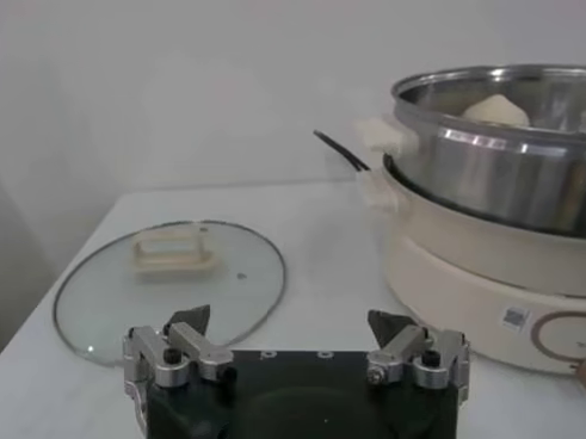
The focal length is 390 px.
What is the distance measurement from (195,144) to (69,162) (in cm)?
23.1

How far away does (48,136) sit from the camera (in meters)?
0.654

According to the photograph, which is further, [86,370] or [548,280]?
[86,370]

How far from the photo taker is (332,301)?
451 mm

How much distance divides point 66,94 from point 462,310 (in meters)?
0.654

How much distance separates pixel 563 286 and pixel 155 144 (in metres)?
0.604

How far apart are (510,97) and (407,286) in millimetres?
269

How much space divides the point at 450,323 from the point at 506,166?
6.33 inches

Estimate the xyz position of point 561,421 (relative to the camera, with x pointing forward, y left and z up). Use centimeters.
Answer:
(32.3, -21.4, -16.1)

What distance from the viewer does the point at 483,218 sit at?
1.022 ft

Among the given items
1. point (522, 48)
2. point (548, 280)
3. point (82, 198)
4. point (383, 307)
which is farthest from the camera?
point (82, 198)

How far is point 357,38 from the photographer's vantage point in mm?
612

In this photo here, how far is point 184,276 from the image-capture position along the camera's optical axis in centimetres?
48.2

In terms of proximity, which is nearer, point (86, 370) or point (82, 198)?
point (86, 370)

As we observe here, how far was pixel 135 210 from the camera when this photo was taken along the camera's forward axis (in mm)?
648

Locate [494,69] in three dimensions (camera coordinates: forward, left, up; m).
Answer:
(0.480, -0.240, 0.178)

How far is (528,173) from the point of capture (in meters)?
0.283

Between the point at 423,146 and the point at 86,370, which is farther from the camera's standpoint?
the point at 86,370

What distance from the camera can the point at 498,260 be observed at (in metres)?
0.324

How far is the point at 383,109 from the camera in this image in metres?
0.668

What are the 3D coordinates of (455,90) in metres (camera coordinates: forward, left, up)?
(0.475, -0.191, 0.153)

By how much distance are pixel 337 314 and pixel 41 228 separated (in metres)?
0.628

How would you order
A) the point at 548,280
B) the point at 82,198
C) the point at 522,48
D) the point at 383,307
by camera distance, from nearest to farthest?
the point at 548,280
the point at 383,307
the point at 522,48
the point at 82,198
